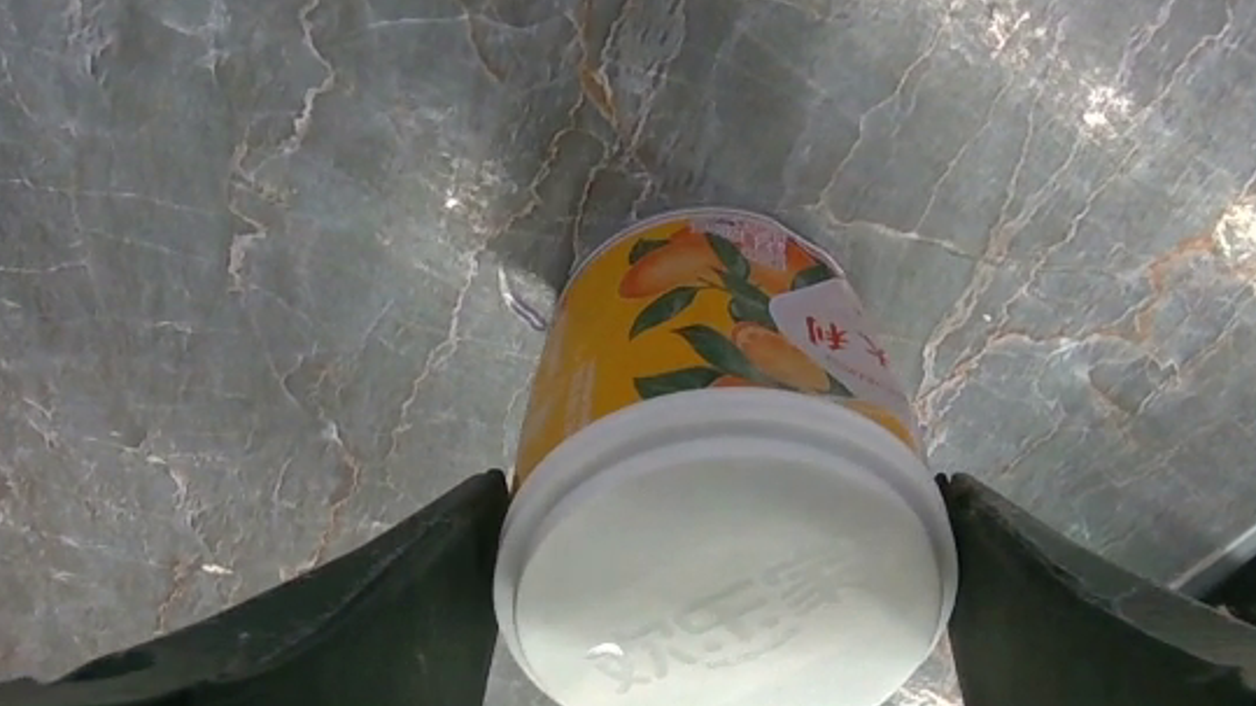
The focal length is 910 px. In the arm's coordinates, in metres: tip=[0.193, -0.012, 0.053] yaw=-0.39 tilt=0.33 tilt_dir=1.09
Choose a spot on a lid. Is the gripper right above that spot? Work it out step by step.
Lid: at (723, 576)
Going straight down, the gripper lands at: (720, 506)
Gap right in the image ≈ -0.001 m
Gap up in the image ≈ 0.010 m, after correcting for the viewing angle (in raw pixels, the point is below the landing spot)
Image right, in the arm's axes = (cos(yaw), sin(yaw)) = (cos(-0.39), sin(-0.39)) = (0.925, -0.380)
Image up, in the arm's axes = (-sin(yaw), cos(yaw)) = (0.380, 0.925)
Move = gap right * image right + gap up * image up = -0.001 * (0.925, -0.380) + 0.010 * (0.380, 0.925) = (0.003, 0.010) m
Goal = tip + move = (0.193, -0.012) + (0.003, 0.010) = (0.196, -0.002) m
Distance to move = sqrt(0.003^2 + 0.010^2) = 0.010 m
Lined up (within 0.02 m)? 0.010 < 0.02, so yes
